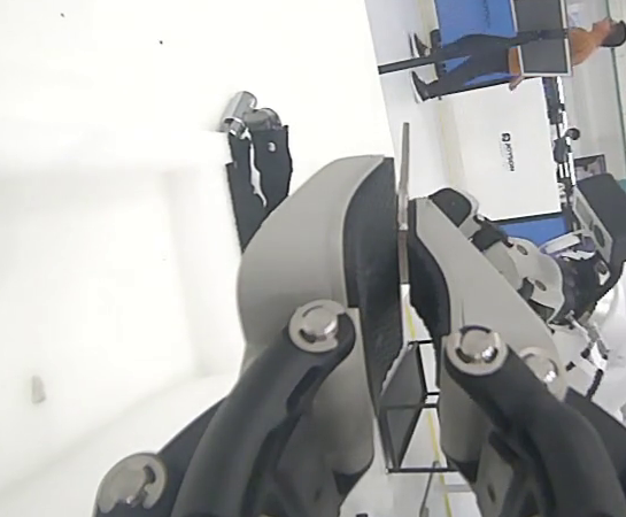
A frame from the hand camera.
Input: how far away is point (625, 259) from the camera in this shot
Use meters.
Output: 0.372 meters
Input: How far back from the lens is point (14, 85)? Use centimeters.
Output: 26.7 centimeters
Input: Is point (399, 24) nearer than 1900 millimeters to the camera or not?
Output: no
